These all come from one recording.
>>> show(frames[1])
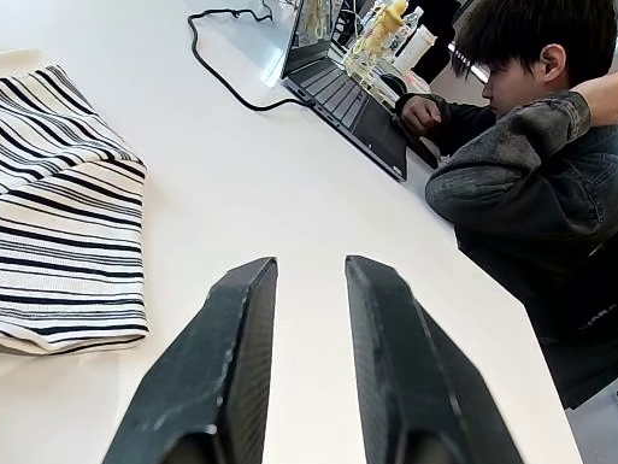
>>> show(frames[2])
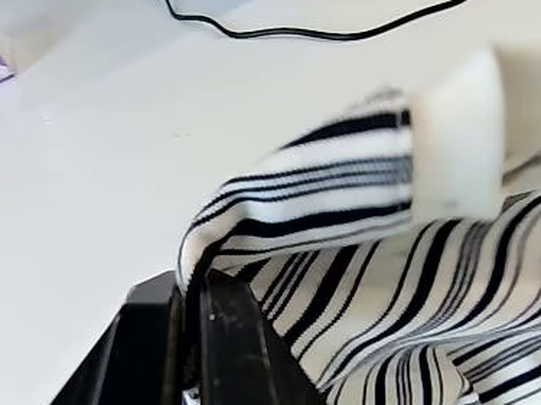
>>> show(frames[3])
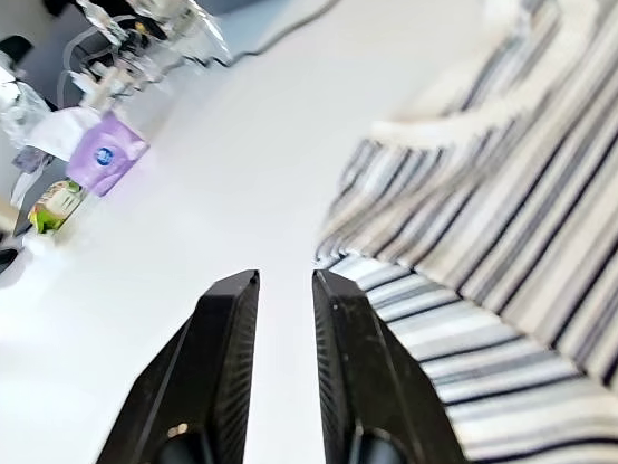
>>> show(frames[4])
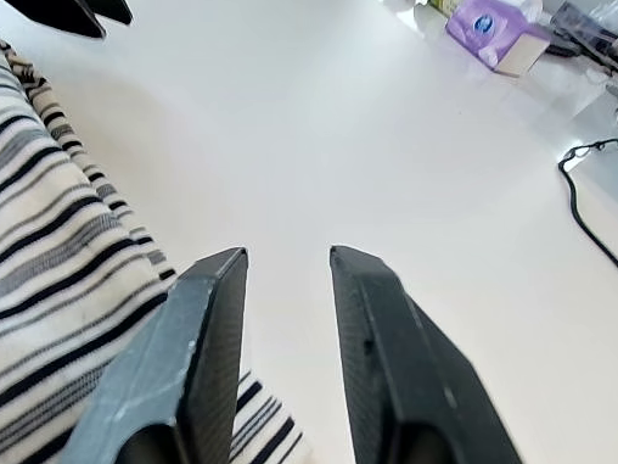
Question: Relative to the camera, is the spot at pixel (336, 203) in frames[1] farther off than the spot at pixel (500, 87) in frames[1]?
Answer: Nope

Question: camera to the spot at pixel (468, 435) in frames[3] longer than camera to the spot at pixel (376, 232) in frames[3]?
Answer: Nope

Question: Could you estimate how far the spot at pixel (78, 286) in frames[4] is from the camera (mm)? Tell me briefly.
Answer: 136 mm.

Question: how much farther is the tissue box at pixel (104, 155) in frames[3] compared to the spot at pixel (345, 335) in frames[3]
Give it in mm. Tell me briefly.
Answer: Around 449 mm, I think.

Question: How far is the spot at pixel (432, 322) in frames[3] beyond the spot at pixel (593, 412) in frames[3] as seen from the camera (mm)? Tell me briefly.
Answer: Something like 41 mm.

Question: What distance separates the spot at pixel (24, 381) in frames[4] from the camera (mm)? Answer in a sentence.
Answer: The camera is 114 mm from the spot at pixel (24, 381) in frames[4].

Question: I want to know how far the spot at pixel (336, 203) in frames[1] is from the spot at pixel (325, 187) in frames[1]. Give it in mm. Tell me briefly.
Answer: 22 mm

